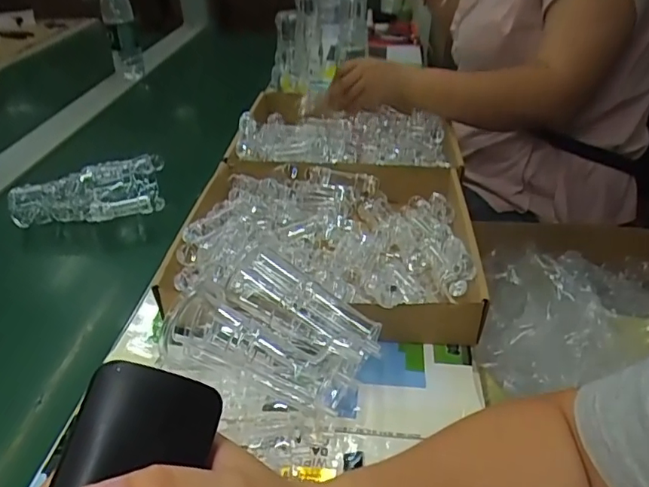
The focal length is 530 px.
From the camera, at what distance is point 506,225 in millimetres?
814

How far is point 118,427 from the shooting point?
20.9 centimetres

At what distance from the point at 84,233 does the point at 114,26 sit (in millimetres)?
697

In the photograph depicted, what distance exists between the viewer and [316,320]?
432 millimetres

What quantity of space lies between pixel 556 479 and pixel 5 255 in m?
0.668

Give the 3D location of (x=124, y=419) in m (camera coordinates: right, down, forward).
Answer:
(-0.080, 0.070, 0.211)

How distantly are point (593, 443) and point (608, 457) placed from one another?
0.011 m

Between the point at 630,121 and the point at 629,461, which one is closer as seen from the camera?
the point at 629,461

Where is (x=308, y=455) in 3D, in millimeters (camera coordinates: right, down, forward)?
(-12, 161, 402)

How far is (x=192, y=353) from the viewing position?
39.9 centimetres

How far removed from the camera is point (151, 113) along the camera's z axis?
4.143ft

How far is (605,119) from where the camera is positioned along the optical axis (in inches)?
32.07

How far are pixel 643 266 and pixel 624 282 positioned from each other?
35 millimetres

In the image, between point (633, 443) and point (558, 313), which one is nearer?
point (633, 443)

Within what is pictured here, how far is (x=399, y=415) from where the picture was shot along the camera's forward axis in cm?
42.9

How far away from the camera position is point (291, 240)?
585 millimetres

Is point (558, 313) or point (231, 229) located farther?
point (558, 313)

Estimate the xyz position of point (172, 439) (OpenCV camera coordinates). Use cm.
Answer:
(-6.3, 8.2, 22.0)

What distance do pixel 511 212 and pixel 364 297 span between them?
0.536 metres

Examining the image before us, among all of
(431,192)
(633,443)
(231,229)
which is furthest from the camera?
(431,192)

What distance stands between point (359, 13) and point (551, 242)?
2.370 ft

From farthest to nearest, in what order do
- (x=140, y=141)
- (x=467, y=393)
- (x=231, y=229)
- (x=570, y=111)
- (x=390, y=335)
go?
(x=140, y=141), (x=570, y=111), (x=231, y=229), (x=390, y=335), (x=467, y=393)

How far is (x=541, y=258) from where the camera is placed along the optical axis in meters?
0.779
